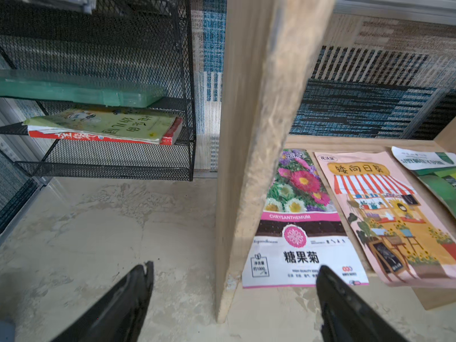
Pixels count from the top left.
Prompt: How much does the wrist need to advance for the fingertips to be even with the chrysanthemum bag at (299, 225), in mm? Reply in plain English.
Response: For the fingertips to be even with the chrysanthemum bag at (299, 225), the arm must advance 89 mm.

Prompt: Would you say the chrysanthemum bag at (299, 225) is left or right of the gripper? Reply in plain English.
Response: The side of the gripper that the chrysanthemum bag at (299, 225) is on is the right.

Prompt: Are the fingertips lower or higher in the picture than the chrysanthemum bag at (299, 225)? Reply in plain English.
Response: In the picture, the fingertips appear lower than the chrysanthemum bag at (299, 225).

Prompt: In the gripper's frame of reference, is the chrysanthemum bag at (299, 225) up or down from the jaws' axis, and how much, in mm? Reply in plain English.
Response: The up/down move of the end effector in its own frame that lines it up with the chrysanthemum bag at (299, 225) is 53 mm down.

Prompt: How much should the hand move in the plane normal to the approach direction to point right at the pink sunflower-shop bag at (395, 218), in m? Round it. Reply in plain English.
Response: To center the pink sunflower-shop bag at (395, 218) on the tool axis, the gripper moves 0.18 m to the right and 0.06 m down.

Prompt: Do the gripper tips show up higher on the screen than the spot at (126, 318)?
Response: Yes.

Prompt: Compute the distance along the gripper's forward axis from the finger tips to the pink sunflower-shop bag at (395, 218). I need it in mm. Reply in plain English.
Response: The pink sunflower-shop bag at (395, 218) lies ahead of the gripper tips, along the gripper axis, by 102 mm.

